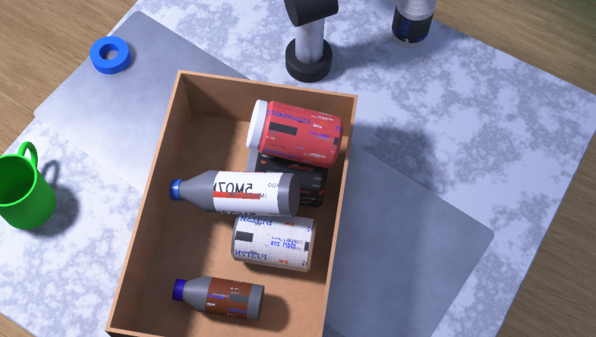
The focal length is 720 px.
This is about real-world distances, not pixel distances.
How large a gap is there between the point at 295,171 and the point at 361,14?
0.363 m

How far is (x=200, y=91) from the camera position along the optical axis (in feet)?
3.492

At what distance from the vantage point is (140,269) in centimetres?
96.7

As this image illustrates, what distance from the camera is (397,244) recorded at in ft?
3.421

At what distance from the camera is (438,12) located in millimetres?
2063

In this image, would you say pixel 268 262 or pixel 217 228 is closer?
pixel 268 262

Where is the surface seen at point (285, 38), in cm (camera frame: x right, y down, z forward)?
(-2.0, -21.8, 119.9)

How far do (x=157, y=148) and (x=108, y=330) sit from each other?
0.250m

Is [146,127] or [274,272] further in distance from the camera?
[146,127]

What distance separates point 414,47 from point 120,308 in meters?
0.630

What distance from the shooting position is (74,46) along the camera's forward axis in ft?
6.586

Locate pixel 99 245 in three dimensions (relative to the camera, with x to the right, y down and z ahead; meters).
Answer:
(-0.288, 0.112, 1.040)

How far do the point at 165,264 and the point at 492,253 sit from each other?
1.542 ft

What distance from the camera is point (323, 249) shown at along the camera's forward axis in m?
1.036

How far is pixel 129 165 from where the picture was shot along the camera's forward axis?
1.096 metres

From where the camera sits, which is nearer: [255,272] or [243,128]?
[255,272]

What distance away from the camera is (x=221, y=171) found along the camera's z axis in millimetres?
974
